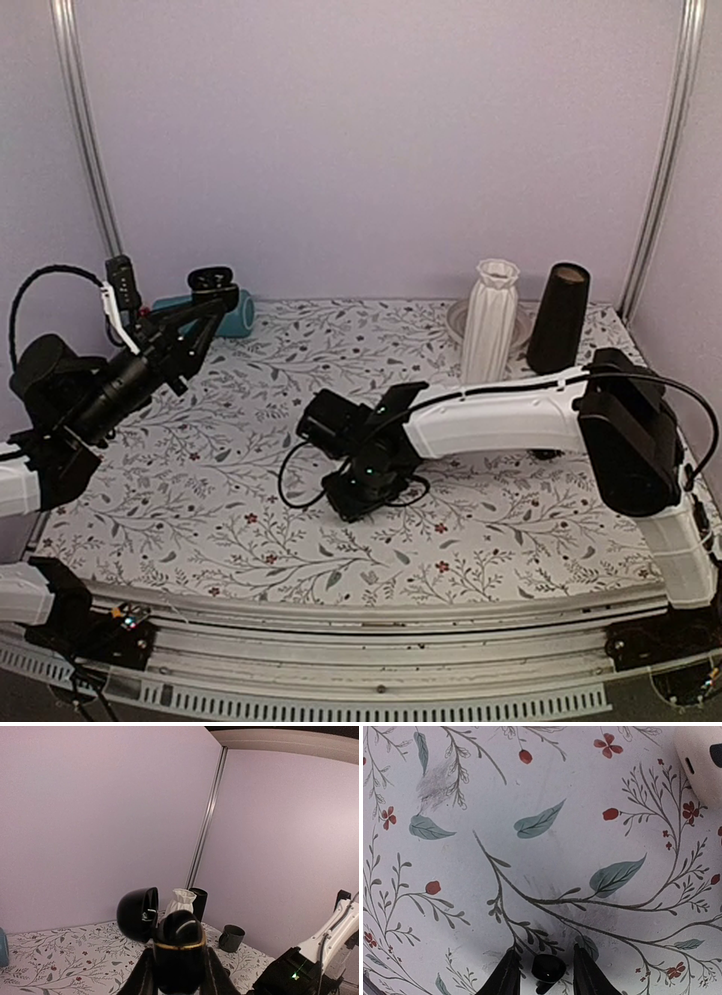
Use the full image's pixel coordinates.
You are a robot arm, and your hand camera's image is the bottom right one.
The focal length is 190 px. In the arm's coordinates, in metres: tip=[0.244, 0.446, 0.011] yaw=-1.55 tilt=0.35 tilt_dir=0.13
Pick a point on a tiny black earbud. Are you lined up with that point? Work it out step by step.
Tiny black earbud: at (548, 969)
Where the gripper would land: (545, 957)
Error right in the picture ≈ 0.002 m
Error up in the picture ≈ -0.006 m
Picture right, in the arm's axes = (cos(yaw), sin(yaw)) = (cos(-1.55), sin(-1.55)) = (0.021, -1.000)
Picture up, in the arm's axes = (-sin(yaw), cos(yaw)) = (1.000, 0.021)
Move = error right × picture right + error up × picture up = 0.002 × (0.021, -1.000) + (-0.006) × (1.000, 0.021) = (-0.006, -0.002) m
Goal = tip + move = (0.244, 0.446) + (-0.006, -0.002) = (0.238, 0.444) m
Length of the move = √((-0.006)² + (-0.002)²) = 0.006 m
Lined up (within 0.02 m)? 0.006 < 0.02, so yes
